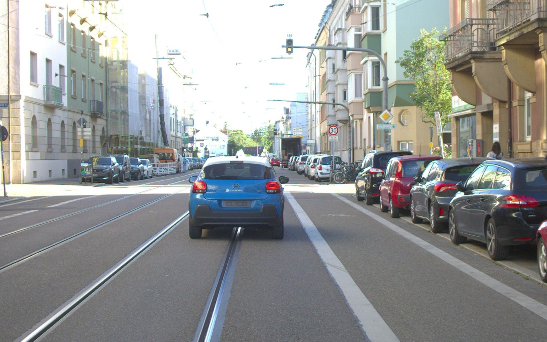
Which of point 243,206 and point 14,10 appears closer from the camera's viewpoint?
point 243,206

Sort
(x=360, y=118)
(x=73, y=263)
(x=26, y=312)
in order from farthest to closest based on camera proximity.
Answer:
1. (x=360, y=118)
2. (x=73, y=263)
3. (x=26, y=312)

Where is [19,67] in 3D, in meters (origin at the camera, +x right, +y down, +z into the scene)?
(-13.40, -5.25, 51.90)

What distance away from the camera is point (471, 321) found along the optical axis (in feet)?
30.1

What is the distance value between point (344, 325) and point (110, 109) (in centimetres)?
6768

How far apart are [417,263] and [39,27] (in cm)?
4355

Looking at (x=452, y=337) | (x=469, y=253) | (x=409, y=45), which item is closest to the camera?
(x=452, y=337)

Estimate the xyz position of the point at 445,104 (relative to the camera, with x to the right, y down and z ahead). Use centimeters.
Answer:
(854, -309, 4790)

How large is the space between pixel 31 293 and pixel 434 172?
1204 cm

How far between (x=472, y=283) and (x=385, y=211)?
560 inches

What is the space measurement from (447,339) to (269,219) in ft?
27.5

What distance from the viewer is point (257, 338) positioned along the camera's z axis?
8109 mm

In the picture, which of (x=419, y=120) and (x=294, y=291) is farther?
(x=419, y=120)

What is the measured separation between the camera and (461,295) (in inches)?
433

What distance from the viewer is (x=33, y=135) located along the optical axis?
172ft

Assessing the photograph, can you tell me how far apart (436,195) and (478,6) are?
16895 mm

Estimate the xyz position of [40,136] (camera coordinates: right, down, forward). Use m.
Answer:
(-12.81, -1.73, 54.00)

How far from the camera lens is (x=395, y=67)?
57.1m

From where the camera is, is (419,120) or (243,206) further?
(419,120)

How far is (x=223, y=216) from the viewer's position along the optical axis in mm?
16409

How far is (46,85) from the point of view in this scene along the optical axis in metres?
55.6

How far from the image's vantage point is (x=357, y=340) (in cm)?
811

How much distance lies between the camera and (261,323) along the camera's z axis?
8854 mm
